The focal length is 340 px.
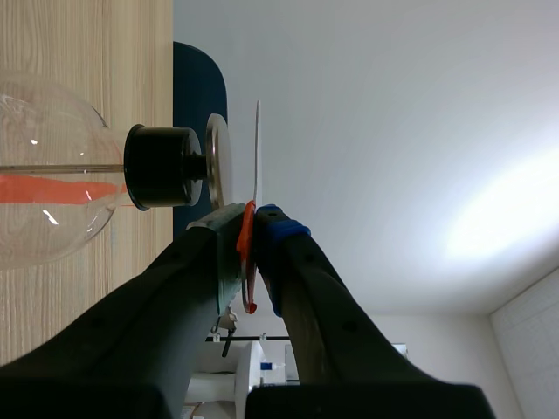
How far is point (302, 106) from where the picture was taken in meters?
1.120

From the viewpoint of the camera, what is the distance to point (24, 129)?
0.133m

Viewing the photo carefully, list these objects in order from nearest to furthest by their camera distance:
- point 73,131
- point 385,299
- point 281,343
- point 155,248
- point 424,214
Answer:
point 73,131 → point 155,248 → point 424,214 → point 385,299 → point 281,343

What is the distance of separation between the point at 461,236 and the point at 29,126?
1.831m

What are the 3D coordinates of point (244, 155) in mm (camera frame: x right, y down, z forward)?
(-151, -192, 1277)

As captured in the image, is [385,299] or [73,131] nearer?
[73,131]

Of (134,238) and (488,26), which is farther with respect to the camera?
(488,26)

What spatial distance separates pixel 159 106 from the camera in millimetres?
489

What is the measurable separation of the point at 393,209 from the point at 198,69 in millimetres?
1155

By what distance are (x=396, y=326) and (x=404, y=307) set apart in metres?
0.181

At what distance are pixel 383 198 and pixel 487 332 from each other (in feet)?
5.486

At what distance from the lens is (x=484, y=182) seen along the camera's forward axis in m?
1.381

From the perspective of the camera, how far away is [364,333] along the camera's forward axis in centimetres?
6.5

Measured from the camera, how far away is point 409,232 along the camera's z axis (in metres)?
1.645

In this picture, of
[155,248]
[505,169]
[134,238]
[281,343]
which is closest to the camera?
[134,238]

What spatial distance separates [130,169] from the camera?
0.464 feet

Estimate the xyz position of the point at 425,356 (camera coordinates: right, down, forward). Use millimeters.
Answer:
(973, 1031, 2329)

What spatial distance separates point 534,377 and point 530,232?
3.393 feet

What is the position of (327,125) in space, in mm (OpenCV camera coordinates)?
(149, -282, 1174)

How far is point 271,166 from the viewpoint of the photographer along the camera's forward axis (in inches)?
51.83

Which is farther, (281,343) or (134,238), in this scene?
(281,343)

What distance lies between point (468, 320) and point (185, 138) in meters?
2.809

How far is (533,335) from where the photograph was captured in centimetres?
204.6
